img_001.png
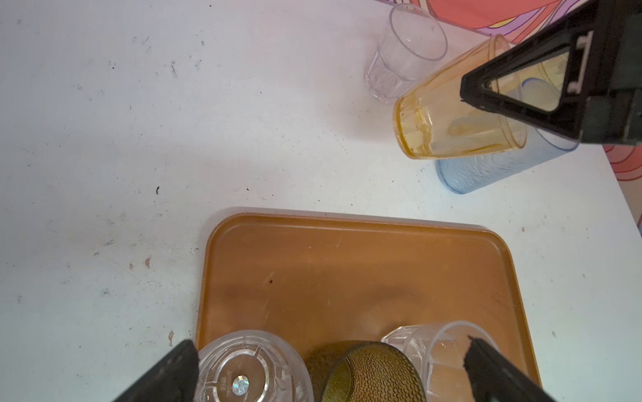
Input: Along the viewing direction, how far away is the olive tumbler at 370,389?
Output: 23.5 cm
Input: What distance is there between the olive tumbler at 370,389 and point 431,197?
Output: 23.4 cm
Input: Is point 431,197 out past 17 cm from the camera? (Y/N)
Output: Y
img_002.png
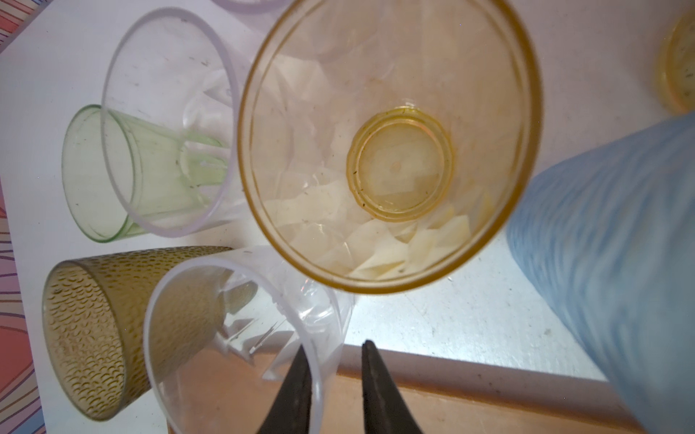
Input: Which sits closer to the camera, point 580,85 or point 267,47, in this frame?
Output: point 267,47
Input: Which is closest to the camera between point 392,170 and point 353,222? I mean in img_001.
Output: point 353,222
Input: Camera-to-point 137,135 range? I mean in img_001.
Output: 28.3 cm
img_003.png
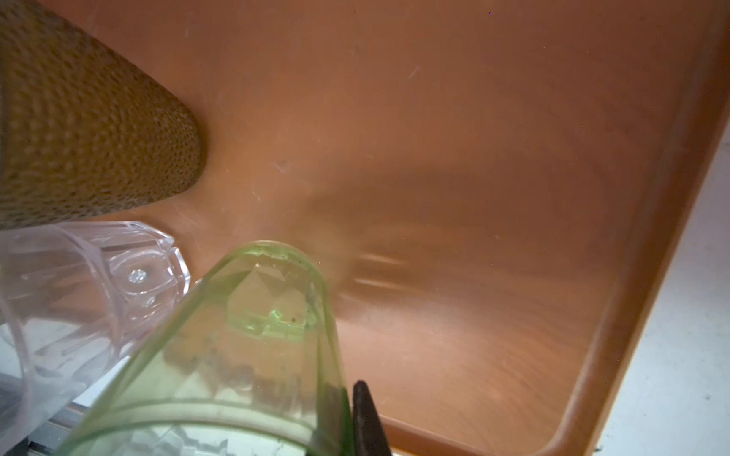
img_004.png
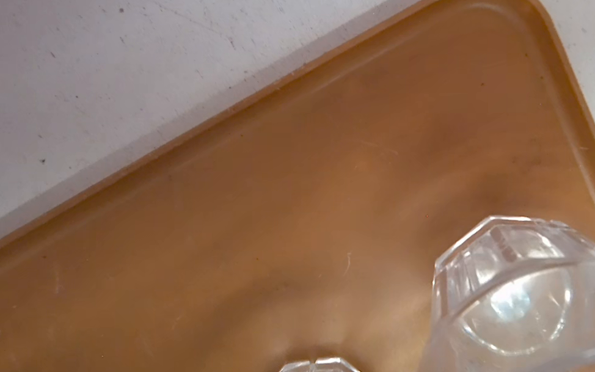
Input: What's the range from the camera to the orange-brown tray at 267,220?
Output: 20.1 cm
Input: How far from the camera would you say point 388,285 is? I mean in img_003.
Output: 16.0 cm
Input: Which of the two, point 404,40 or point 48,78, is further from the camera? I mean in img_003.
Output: point 404,40
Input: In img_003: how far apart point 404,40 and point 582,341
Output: 17.0 cm
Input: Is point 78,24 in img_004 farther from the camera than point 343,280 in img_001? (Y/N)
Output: N
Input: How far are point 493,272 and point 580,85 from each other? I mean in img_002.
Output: 9.4 cm
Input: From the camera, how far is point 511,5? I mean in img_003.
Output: 14.1 cm
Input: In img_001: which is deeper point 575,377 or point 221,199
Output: point 575,377
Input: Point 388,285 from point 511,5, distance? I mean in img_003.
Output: 14.0 cm
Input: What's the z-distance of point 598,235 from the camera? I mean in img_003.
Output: 14.8 cm
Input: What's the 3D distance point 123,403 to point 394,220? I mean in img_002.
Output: 16.0 cm
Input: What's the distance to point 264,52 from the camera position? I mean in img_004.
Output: 19.8 cm
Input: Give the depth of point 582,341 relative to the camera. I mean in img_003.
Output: 15.5 cm
